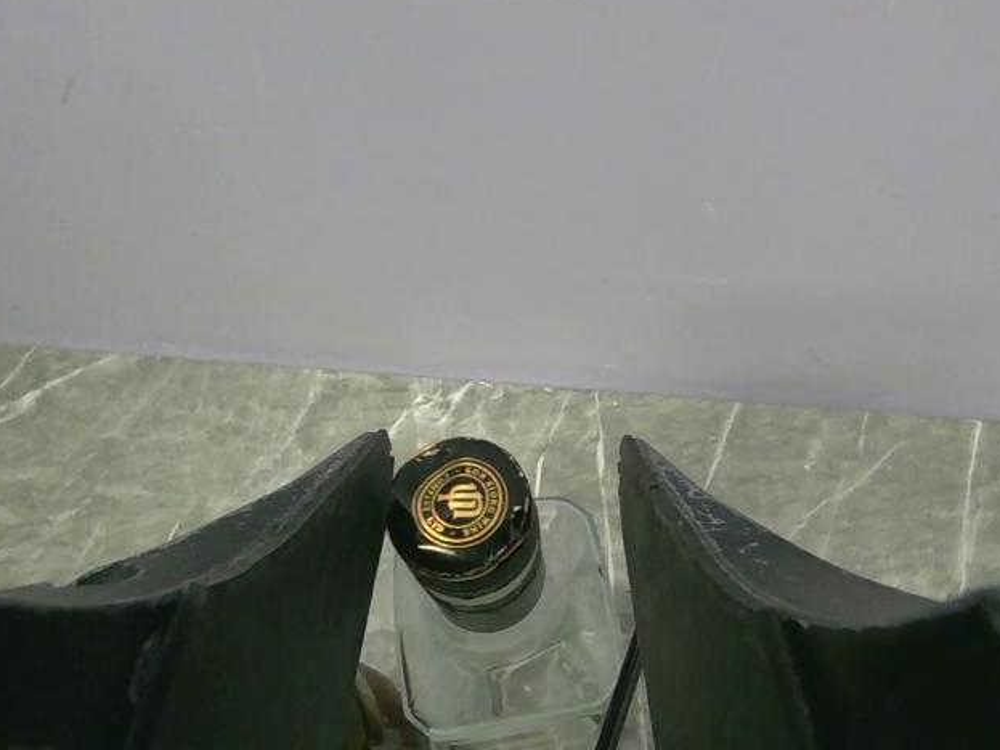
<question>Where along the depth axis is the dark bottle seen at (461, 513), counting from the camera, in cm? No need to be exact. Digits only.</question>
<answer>13</answer>
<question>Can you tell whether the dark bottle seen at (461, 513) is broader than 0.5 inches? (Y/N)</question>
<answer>Y</answer>
